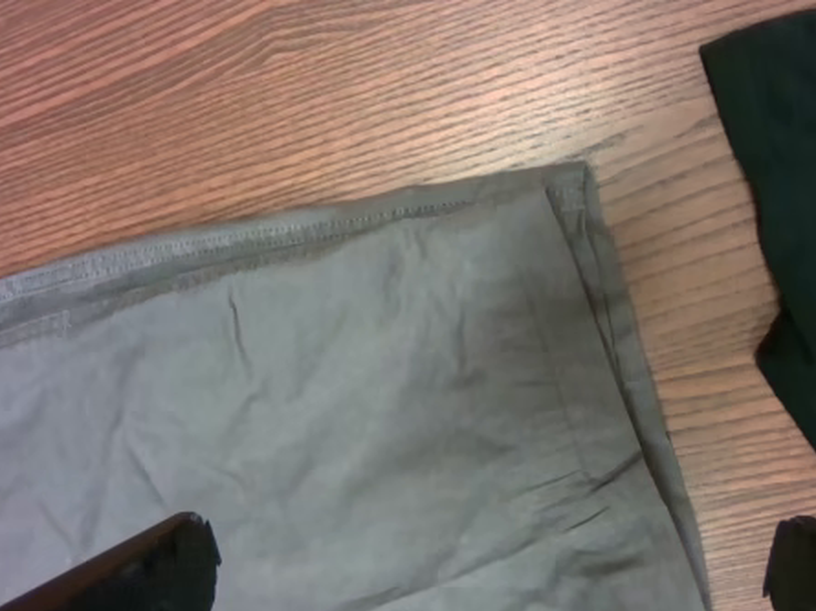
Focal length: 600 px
After a quarter turn to the left, which edge would the black garment seen at (787, 65) be closer to, the top or bottom?
Options: top | bottom
top

Does moving the black garment seen at (787, 65) to the image centre require increasing its x-coordinate?
Options: yes | no
no

